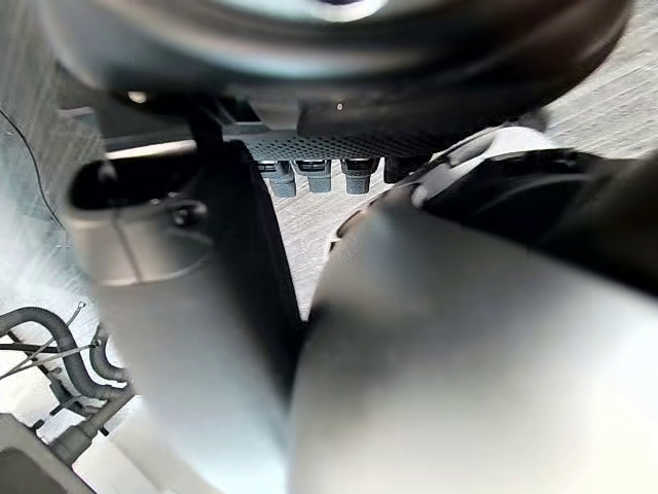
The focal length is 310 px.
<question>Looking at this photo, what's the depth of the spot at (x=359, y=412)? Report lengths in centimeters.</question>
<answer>6.1 cm.</answer>
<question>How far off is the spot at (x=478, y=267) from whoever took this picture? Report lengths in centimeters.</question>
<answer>7.3 cm.</answer>
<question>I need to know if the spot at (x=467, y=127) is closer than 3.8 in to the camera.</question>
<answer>Yes.</answer>
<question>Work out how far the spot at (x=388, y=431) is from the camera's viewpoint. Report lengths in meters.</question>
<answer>0.060 m.</answer>
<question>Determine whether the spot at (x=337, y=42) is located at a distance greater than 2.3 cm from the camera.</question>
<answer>Yes.</answer>
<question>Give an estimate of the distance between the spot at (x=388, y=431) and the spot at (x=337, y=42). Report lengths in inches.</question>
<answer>2.6 in.</answer>
